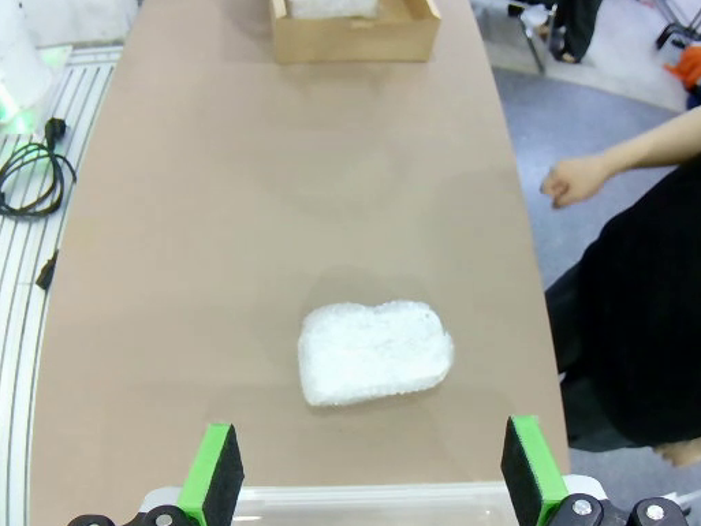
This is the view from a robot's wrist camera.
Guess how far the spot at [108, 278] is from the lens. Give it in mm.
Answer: 529 mm
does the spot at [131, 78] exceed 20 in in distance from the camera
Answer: yes
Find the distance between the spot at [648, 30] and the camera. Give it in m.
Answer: 2.668 m
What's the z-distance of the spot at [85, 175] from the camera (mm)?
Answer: 584 mm
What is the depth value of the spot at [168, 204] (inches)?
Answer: 22.8 in
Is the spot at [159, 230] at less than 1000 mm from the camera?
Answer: yes
